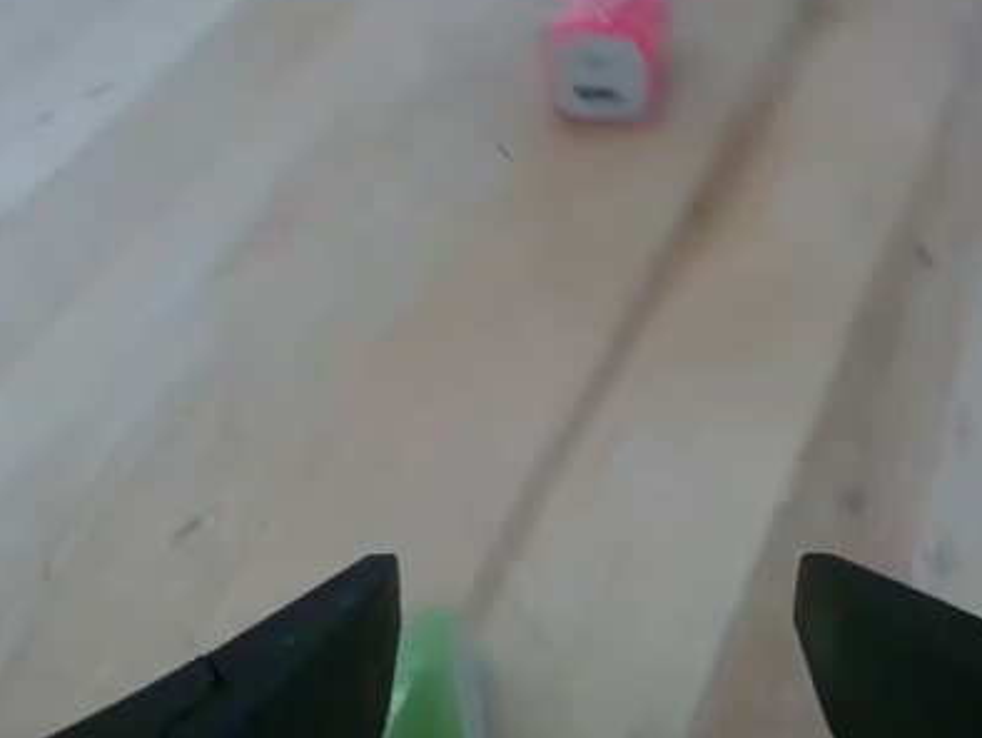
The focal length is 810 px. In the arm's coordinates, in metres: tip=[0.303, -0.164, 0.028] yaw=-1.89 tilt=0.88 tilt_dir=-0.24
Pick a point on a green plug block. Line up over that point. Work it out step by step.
Green plug block: pixel (432, 714)
Where the gripper would land: (599, 656)
Error right in the image ≈ -0.027 m
Error up in the image ≈ -0.012 m
Image right, in the arm's axes = (cos(yaw), sin(yaw)) = (cos(-1.89), sin(-1.89)) = (-0.314, -0.949)
Image up, in the arm's axes = (-sin(yaw), cos(yaw)) = (0.949, -0.314)
Move = error right × image right + error up × image up = -0.027 × (-0.314, -0.949) + (-0.012) × (0.949, -0.314) = (-0.003, 0.029) m
Target = tip + move = (0.303, -0.164) + (-0.003, 0.029) = (0.300, -0.135) m
Length of the move = √((-0.003)² + 0.029²) = 0.029 m
Lined up before the move (within 0.02 m)? 0.029 ≥ 0.02, so no
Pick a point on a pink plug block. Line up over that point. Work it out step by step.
Pink plug block: pixel (606, 46)
Where the gripper would land: (599, 656)
Error right in the image ≈ 0.010 m
Error up in the image ≈ 0.149 m
Image right, in the arm's axes = (cos(yaw), sin(yaw)) = (cos(-1.89), sin(-1.89)) = (-0.314, -0.949)
Image up, in the arm's axes = (-sin(yaw), cos(yaw)) = (0.949, -0.314)
Move = error right × image right + error up × image up = 0.010 × (-0.314, -0.949) + 0.149 × (0.949, -0.314) = (0.138, -0.056) m
Target = tip + move = (0.303, -0.164) + (0.138, -0.056) = (0.441, -0.220) m
Length of the move = √(0.138² + (-0.056)²) = 0.149 m
Lined up before the move (within 0.02 m)? 0.149 ≥ 0.02, so no
